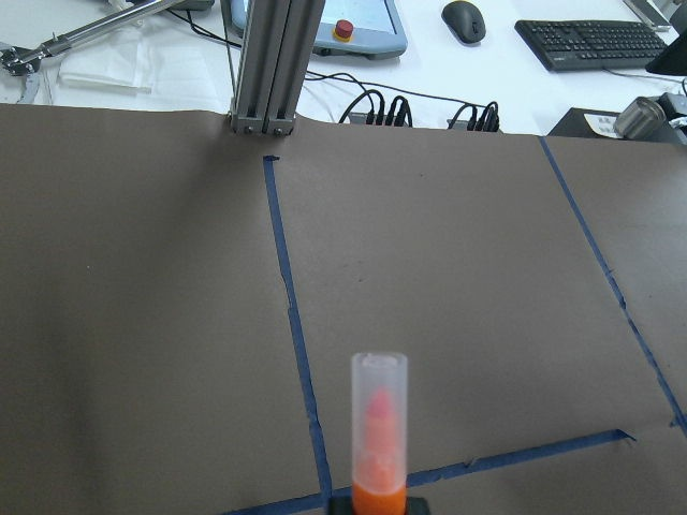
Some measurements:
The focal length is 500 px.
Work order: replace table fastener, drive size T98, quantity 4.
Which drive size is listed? T98
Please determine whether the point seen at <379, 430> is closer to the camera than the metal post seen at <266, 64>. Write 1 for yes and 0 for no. 1
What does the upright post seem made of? Metal
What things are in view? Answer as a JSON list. ["computer mouse", "keyboard", "red button", "metal post", "black cables", "blue tape", "brown table surface", "clear-tipped orange object", "metal cylinder"]
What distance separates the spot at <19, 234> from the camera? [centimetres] The distance between the lens and the spot at <19, 234> is 42.0 cm.
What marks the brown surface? Strips of blue tape
